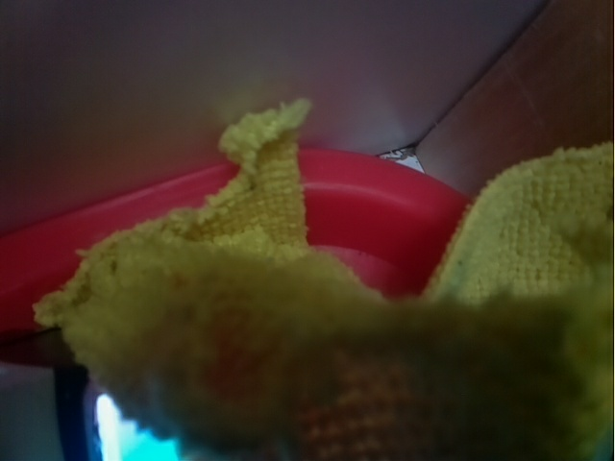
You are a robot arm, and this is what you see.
Input: If you stretched a string from the spot at (x=86, y=213) straight to the spot at (x=486, y=76), how long would it be (inches)? Roughly is fine.
Output: 3
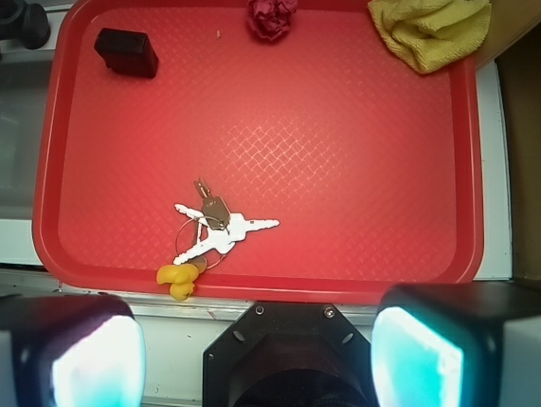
Input: If you stretched a string from the spot at (x=16, y=272) straight to the spot at (x=66, y=171), how long would it be (inches)? Roughly is fine.
Output: 4
